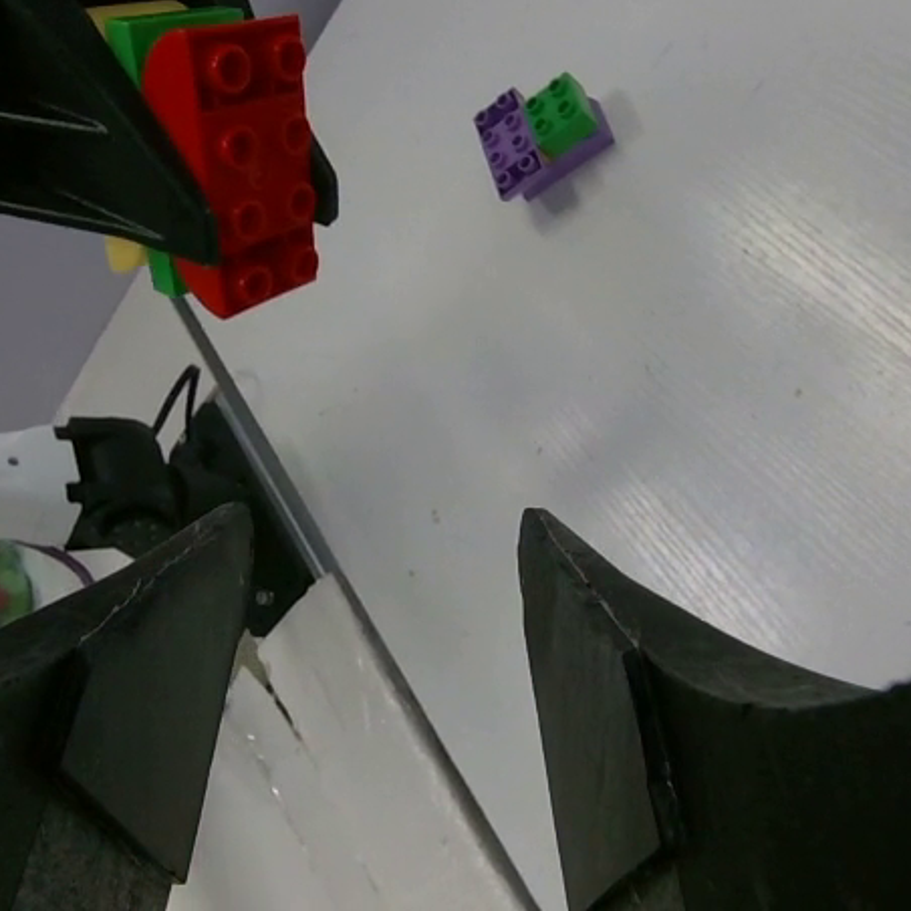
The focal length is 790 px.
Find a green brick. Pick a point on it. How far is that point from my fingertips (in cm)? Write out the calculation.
Where the fingertips would meet: at (383, 521), depth ≈ 14.9 cm
Green brick: at (559, 113), depth ≈ 43.5 cm
Forward = object depth − fingertip depth = 43.5 − 14.9 = 28.6 cm
Right of the fingertips ≈ 8.7 cm
Down from the fingertips ≈ -18.9 cm
Straight-line distance = √(forward² + right² + down²) = √(28.6² + 8.7² + (-18.9)²) = 35.4 cm
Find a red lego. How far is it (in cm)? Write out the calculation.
Pixel: (222, 83)
Edge pixels: (218, 27), (255, 302)
Size in the image = √((255 − 218)² + (302 − 27)²) = 277 px
Physical size ≈ 6.0 cm
Distance from the camera = focal length × physical size / size in the image = 790 × 6.0 / 277 = 17.1 cm
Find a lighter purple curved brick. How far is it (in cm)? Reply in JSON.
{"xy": [504, 134], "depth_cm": 46.2}
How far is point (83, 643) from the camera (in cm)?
8.0
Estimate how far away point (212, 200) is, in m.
0.17
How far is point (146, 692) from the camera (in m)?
0.09
